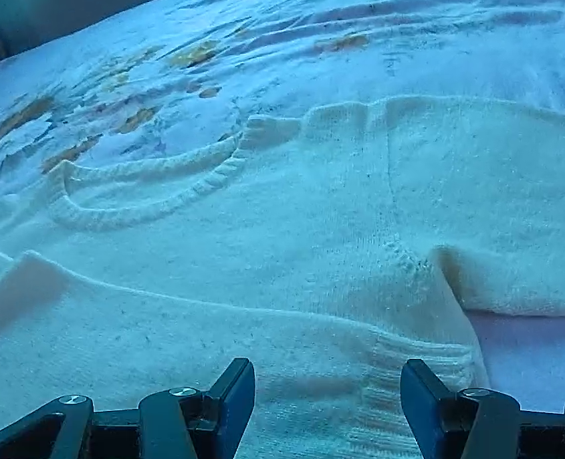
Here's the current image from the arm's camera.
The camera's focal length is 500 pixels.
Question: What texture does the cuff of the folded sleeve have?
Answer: The cuff has a ribbed texture with raised lines.

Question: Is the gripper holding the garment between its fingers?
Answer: No, the gripper's fingers are apart and not holding the garment.

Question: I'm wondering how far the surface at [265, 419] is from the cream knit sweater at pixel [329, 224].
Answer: 0.107 m

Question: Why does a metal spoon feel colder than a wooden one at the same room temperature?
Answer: Metal conducts heat away from your hand faster than wood does.

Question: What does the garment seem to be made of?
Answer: Soft knitted yarn

